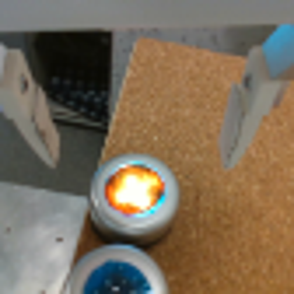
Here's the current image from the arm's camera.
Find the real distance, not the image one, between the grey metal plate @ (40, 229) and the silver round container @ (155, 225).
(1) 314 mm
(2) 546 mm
(2) 546 mm
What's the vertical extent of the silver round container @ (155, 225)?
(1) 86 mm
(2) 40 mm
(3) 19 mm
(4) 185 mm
(2) 40 mm
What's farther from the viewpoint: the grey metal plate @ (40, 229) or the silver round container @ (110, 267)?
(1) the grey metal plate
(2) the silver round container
(1) the grey metal plate
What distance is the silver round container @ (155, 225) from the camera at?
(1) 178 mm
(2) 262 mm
(2) 262 mm
